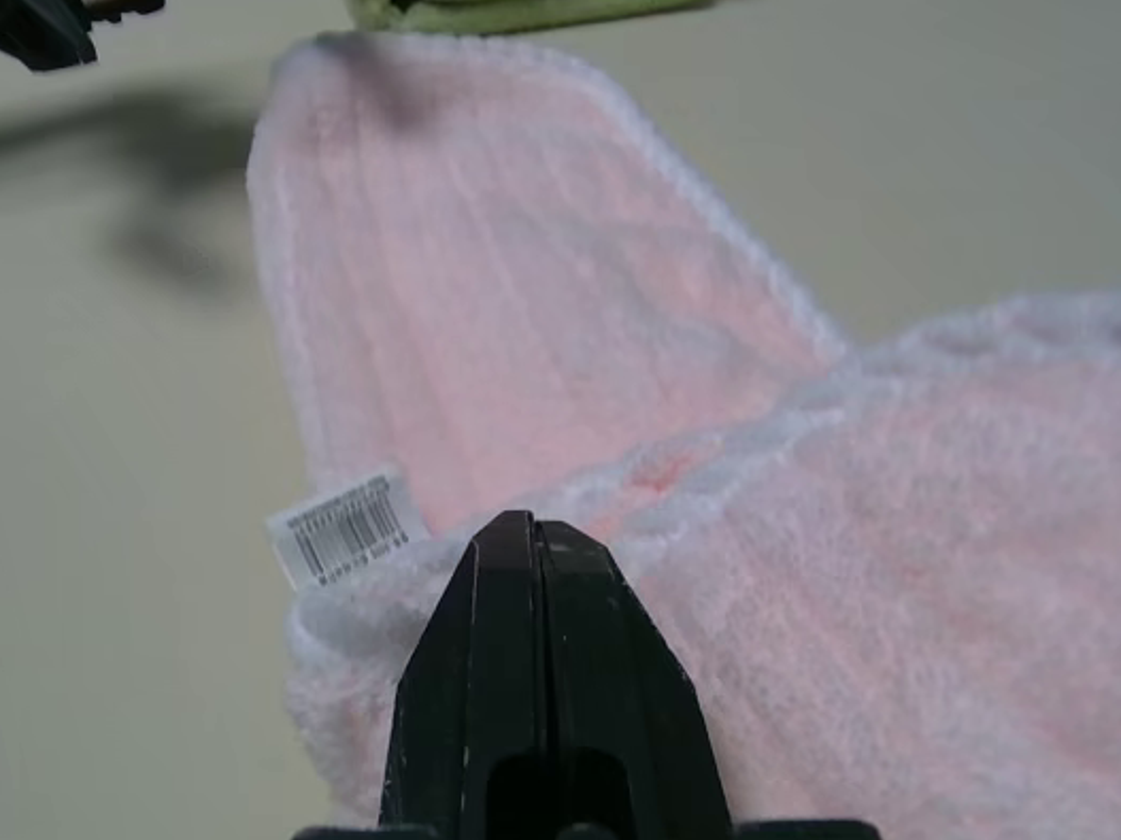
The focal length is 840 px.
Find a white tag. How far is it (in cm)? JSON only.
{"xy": [332, 536], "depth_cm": 14.4}
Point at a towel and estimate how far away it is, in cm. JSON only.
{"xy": [460, 5], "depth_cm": 37.0}
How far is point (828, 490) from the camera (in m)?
0.14
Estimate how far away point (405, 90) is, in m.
0.26
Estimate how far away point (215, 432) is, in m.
0.19
